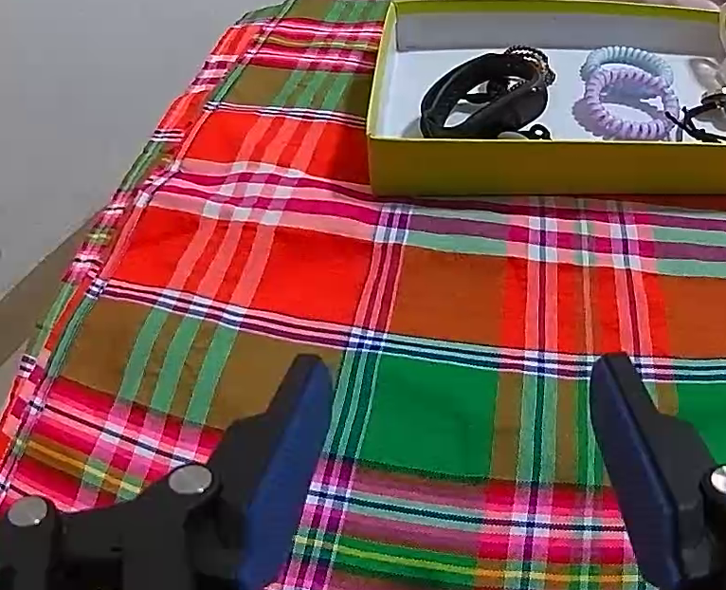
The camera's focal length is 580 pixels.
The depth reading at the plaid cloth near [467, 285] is 22.8 centimeters.
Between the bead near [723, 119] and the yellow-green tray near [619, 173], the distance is 10.5 centimeters.
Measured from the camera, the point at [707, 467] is 7.6 centimeters away.
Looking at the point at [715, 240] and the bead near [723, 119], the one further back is the bead near [723, 119].
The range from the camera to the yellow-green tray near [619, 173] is 23.7 centimeters.
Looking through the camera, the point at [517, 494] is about 17.5 centimeters away.
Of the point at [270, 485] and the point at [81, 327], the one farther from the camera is the point at [81, 327].
